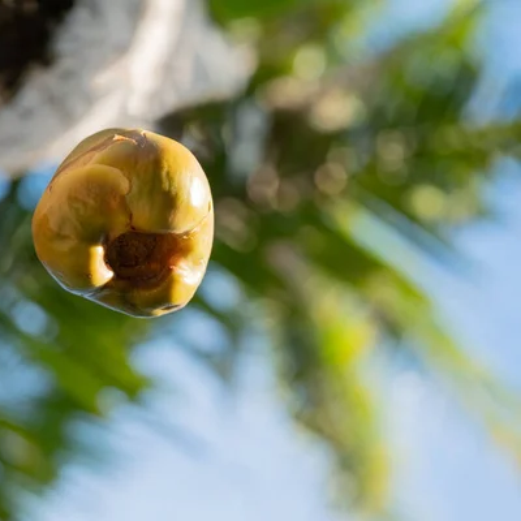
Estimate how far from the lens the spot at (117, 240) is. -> The depth is 128cm.
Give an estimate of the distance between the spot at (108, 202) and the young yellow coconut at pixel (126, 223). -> Best guess: 3cm.
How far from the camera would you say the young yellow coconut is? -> I'd estimate 124cm.
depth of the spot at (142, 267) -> Close to 130cm.
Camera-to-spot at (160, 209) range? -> That's 121cm.
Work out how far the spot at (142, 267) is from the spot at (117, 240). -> Somewhere around 4cm.
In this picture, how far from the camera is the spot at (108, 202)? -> 121cm from the camera.
